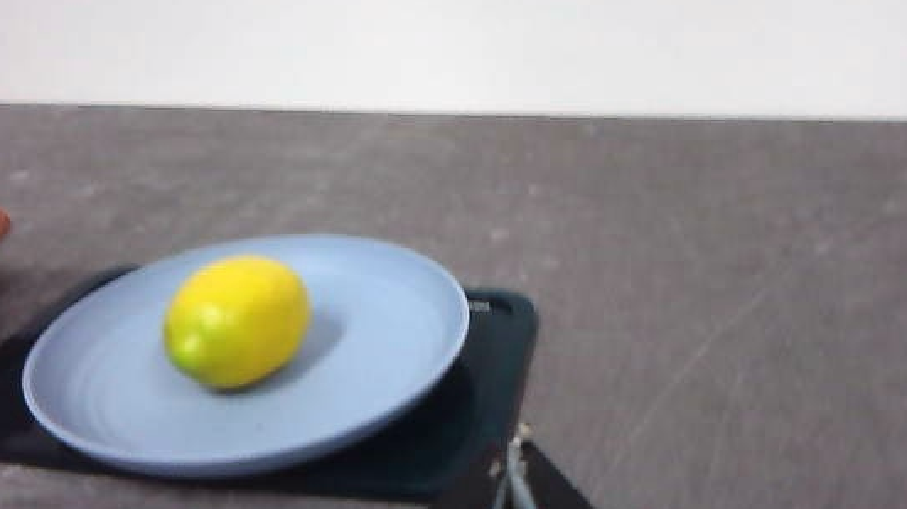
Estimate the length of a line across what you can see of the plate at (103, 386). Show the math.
True size ≈ 18.9 cm
Edges: (24, 391), (468, 322)
Apparent size = sqrt((468 - 24)^2 + (391 - 322)^2) = 449 px
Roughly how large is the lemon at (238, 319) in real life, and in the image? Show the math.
True size ≈ 6.8 cm
Edges: (167, 351), (305, 290)
Apparent size = sqrt((305 - 167)^2 + (351 - 290)^2) = 151 px
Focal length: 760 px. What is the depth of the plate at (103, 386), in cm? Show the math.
Depth = focal length * true size / apparent size = 760 * 18.9 / 449 = 32.0 cm
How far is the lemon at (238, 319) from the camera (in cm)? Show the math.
Depth = focal length * true size / apparent size = 760 * 6.8 / 151 = 34.2 cm
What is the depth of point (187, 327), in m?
0.322
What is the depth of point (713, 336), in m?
0.403
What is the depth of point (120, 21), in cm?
75.5
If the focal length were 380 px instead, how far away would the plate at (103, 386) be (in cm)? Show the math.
Depth = focal length * true size / apparent size = 380 * 18.9 / 449 = 16.0 cm
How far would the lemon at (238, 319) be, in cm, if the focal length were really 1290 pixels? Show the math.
Depth = focal length * true size / apparent size = 1290 * 6.8 / 151 = 58.1 cm
